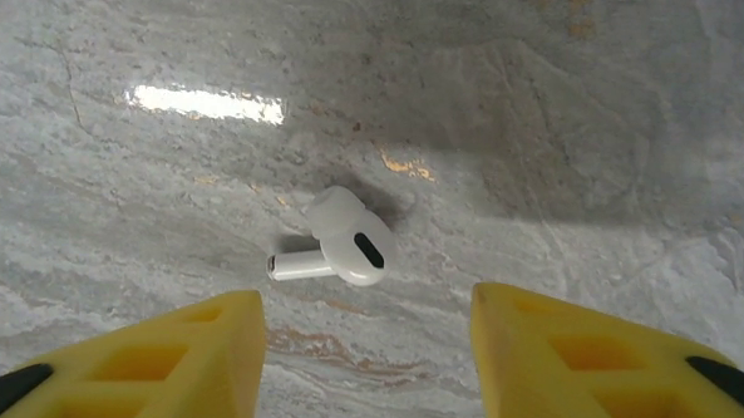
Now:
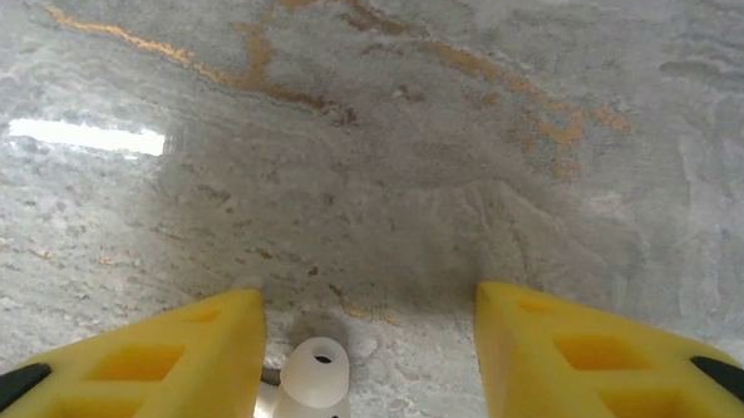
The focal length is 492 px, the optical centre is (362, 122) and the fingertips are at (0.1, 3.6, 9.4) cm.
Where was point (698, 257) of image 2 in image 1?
[723, 119]
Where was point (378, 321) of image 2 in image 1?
[414, 176]
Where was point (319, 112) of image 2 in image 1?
out of view
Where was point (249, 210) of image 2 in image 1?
[301, 70]
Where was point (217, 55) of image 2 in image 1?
out of view
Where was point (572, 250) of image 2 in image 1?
[591, 109]
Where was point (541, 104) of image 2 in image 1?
out of view
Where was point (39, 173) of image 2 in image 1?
[142, 42]
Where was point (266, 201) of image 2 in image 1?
[315, 62]
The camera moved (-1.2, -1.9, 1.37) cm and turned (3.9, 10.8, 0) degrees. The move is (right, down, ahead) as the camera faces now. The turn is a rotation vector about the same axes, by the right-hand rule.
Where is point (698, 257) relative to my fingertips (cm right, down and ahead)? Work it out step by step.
Same point in image 1: (723, 119)
Lens distortion: small
Without the rotation = (723, 119) rotated by (-3.9, -10.8, 0) degrees = (597, 151)
Disparity in y = 151 − 257 = -106 px
Pixels from centre = 151 − 122 = 29 px
Depth = (focal length × move down − pixels from centre × move ahead) ÷ disparity = (492 × (-1.9) − 29 × 1.37) ÷ (-106) = (-934.8 − 39.73) ÷ (-106) = -974.53 ÷ (-106) = 9.2 cm
Right of the camera = (x − centre x) × depth ÷ focal length = (698 − 362) × 9.2 ÷ 492 = 6.3 cm
Down from the camera = (y − centre y) × depth ÷ focal length = (257 − 122) × 9.2 ÷ 492 = 2.5 cm
From the fingertips = (right, down, depth) − fingertips = (6.3, 2.5, 9.2) − (0.1, 3.6, 9.4) = (6.2, -1.1, -0.2) cm
Between the fingers? no
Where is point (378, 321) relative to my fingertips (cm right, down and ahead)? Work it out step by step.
Same point in image 1: (414, 176)
Lens distortion: small
Without the rotation = (414, 176) rotated by (-3.9, -10.8, 0) degrees = (321, 210)
Disparity in y = 210 − 321 = -111 px
Pixels from centre = 210 − 122 = 88 px
Depth = (focal length × move down − pixels from centre × move ahead) ÷ disparity = (492 × (-1.9) − 88 × 1.37) ÷ (-111) = (-934.8 − 120.56) ÷ (-111) = -1055.36 ÷ (-111) = 9.5 cm
Right of the camera = (x − centre x) × depth ÷ focal length = (378 − 362) × 9.5 ÷ 492 = 0.3 cm
Down from the camera = (y − centre y) × depth ÷ focal length = (321 − 122) × 9.5 ÷ 492 = 3.8 cm
From the fingertips = (right, down, depth) − fingertips = (0.3, 3.8, 9.5) − (0.1, 3.6, 9.4) = (0.2, 0.2, 0.1) cm
Between the fingers? yes
